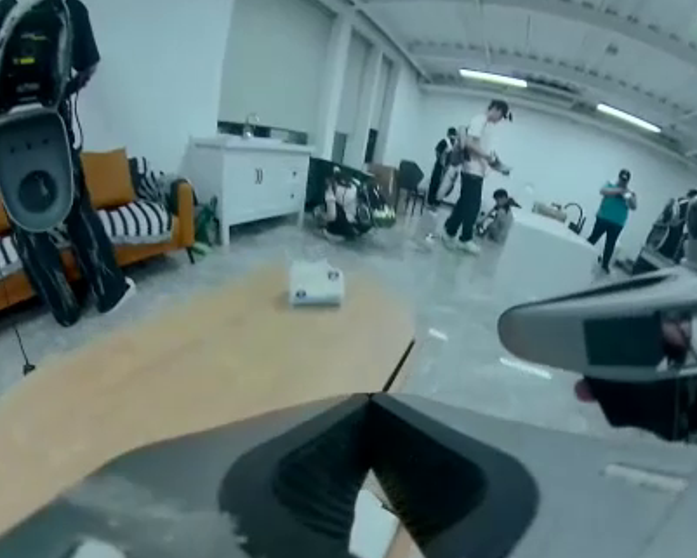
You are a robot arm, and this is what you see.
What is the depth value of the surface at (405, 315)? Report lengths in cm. 66.3 cm
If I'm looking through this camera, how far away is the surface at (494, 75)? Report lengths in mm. 2927 mm
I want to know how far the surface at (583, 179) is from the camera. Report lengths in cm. 338.7 cm
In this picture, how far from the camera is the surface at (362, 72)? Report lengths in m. 3.099 m
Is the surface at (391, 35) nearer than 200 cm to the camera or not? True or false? false
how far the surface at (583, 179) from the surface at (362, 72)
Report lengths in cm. 410.2 cm
